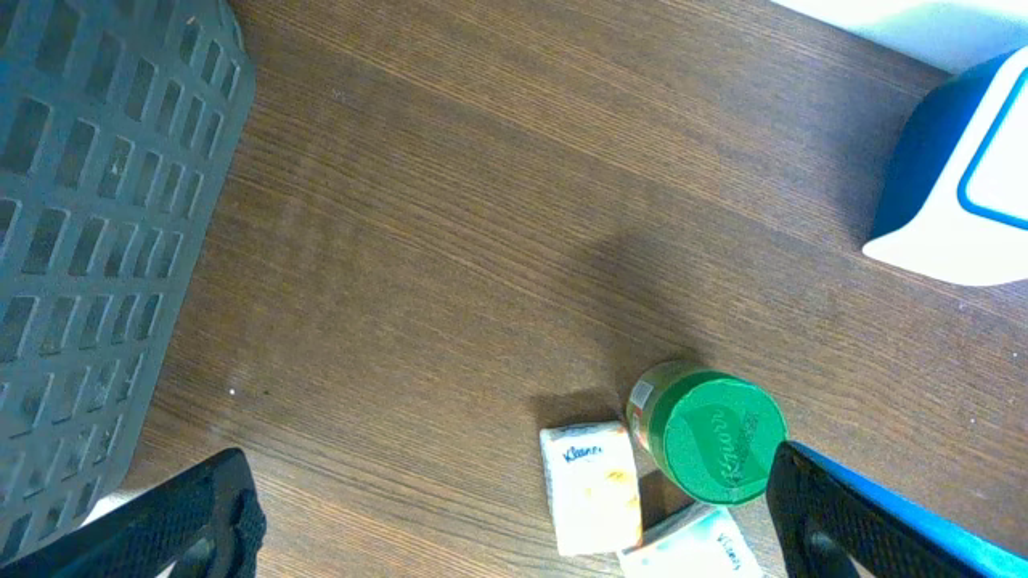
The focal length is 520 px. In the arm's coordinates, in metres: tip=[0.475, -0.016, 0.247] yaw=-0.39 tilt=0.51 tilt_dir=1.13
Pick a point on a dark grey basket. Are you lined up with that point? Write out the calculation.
Dark grey basket: pixel (126, 71)
Where the gripper would land: (502, 362)
Error right in the image ≈ -0.160 m
Error up in the image ≈ 0.131 m
Image right, in the arm's axes = (cos(yaw), sin(yaw)) = (cos(-0.39), sin(-0.39)) = (0.925, -0.380)
Image up, in the arm's axes = (-sin(yaw), cos(yaw)) = (0.380, 0.925)
Move = error right × image right + error up × image up = -0.160 × (0.925, -0.380) + 0.131 × (0.380, 0.925) = (-0.098, 0.182) m
Target = tip + move = (0.475, -0.016) + (-0.098, 0.182) = (0.377, 0.166) m
Length of the move = √((-0.098)² + 0.182²) = 0.207 m
Lined up (within 0.02 m)? 0.207 ≥ 0.02, so no
